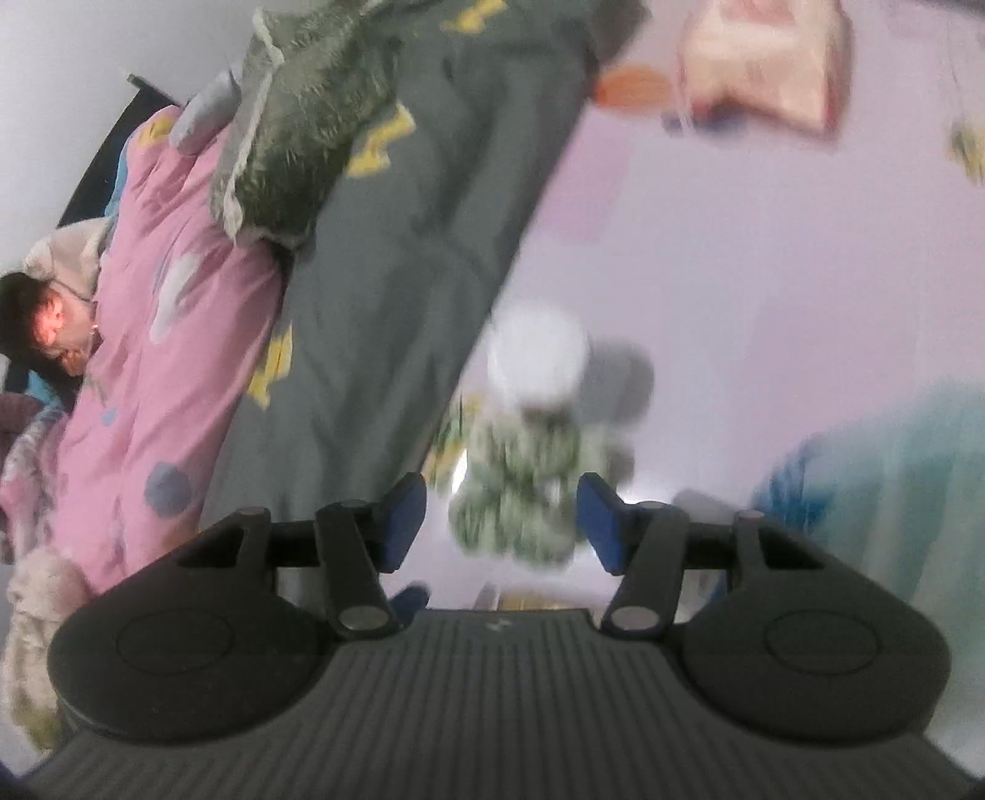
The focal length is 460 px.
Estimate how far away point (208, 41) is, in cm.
145.3
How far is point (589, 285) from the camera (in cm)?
27.5
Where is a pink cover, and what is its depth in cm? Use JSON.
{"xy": [167, 308], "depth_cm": 35.8}
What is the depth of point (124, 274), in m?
0.45
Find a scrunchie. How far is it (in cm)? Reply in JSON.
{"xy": [524, 493], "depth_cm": 22.7}
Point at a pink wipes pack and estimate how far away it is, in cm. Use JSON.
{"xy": [764, 62], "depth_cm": 20.2}
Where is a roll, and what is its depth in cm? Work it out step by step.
Pixel: (539, 354)
Endpoints: (487, 355), (589, 355)
Apparent span = 589 - 487 = 102 px
Actual span ≈ 4.9 cm
Distance from the camera = focal length · actual span / apparent span = 460 · 4.9 / 102 = 22.1 cm
